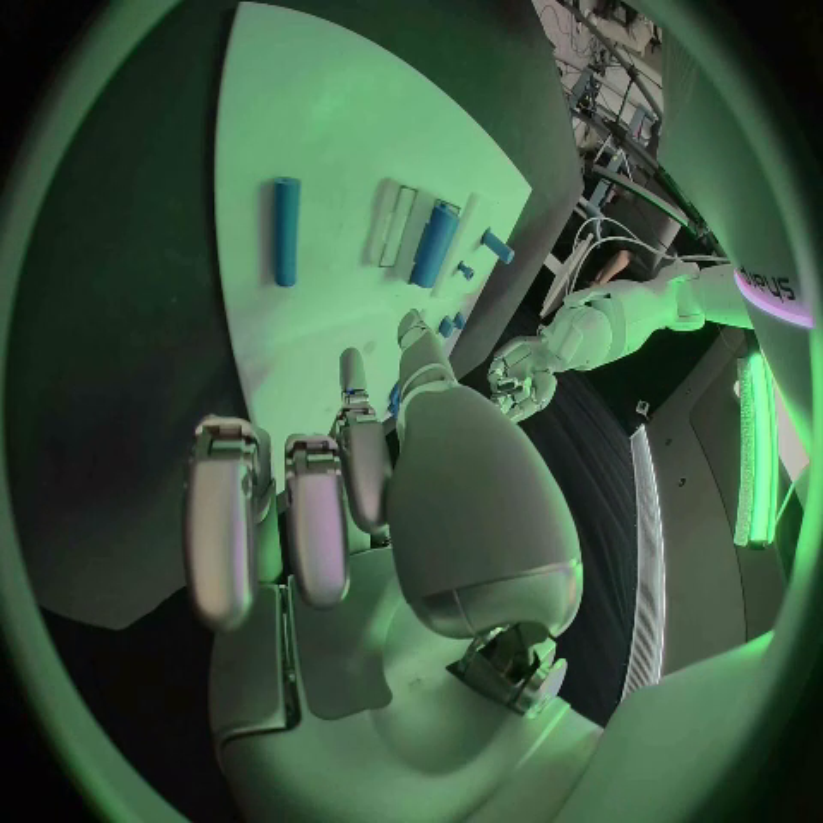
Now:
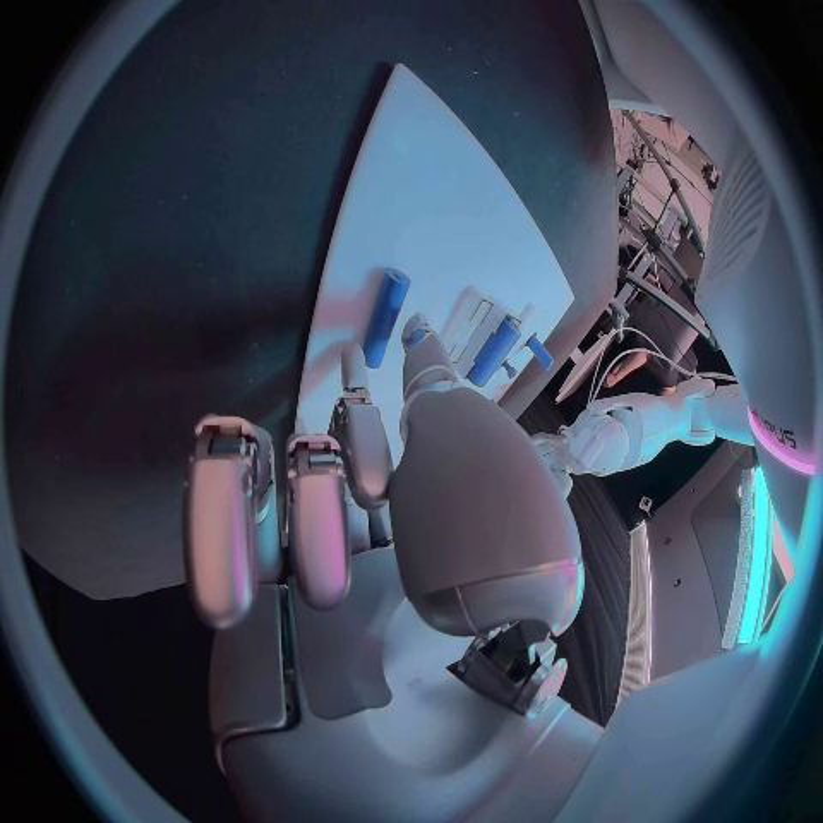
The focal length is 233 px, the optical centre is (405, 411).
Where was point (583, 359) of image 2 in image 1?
[563, 269]
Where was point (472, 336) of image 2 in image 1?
[403, 232]
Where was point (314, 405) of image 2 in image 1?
[248, 345]
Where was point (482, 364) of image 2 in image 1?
[423, 260]
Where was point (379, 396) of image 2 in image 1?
[317, 321]
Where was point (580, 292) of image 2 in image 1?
[537, 183]
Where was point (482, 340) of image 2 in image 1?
[417, 235]
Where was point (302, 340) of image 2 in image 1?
[216, 280]
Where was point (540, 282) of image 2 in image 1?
[480, 168]
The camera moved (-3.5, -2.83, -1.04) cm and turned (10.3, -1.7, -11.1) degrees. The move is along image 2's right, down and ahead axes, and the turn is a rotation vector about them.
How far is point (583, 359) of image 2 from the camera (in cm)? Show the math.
Same point in image 1: (563, 269)
Lens distortion: too large to triangulate
Depth ≈ 139.0 cm
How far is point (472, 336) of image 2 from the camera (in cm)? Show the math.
Same point in image 1: (403, 232)
Lens distortion: too large to triangulate
Depth ≈ 19.0 cm
